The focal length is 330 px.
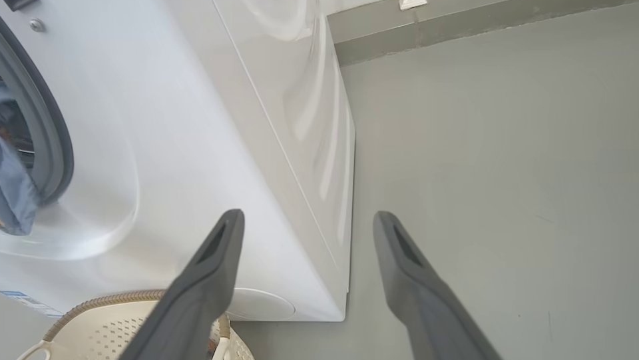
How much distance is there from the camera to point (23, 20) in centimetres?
18.0

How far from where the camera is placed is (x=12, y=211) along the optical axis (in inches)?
11.46

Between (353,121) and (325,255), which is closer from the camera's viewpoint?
(325,255)

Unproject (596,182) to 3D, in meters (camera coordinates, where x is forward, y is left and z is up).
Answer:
(0.473, -0.386, -0.003)

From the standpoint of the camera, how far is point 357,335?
426 millimetres

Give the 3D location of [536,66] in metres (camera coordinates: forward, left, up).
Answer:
(0.688, -0.446, 0.234)

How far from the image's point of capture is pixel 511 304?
0.40 m

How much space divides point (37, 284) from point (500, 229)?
66.4 centimetres

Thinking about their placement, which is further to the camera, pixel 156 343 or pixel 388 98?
pixel 388 98

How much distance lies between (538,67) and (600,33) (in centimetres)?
17.1

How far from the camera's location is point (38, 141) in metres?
0.25

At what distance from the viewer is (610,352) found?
0.34 metres

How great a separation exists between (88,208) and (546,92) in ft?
2.46

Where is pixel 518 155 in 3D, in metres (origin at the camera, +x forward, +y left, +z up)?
(0.546, -0.319, 0.039)

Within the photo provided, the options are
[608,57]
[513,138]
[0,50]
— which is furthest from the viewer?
[608,57]

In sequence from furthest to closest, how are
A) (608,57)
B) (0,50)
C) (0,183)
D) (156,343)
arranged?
(608,57), (0,183), (0,50), (156,343)

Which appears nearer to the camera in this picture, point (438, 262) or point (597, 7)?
point (438, 262)

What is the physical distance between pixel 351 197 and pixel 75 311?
42.8 centimetres

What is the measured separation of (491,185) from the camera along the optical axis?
52.2cm

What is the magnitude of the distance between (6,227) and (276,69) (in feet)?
1.01

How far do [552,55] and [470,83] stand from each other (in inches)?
6.93

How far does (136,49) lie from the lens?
0.558 ft

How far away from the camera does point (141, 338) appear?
0.06 metres
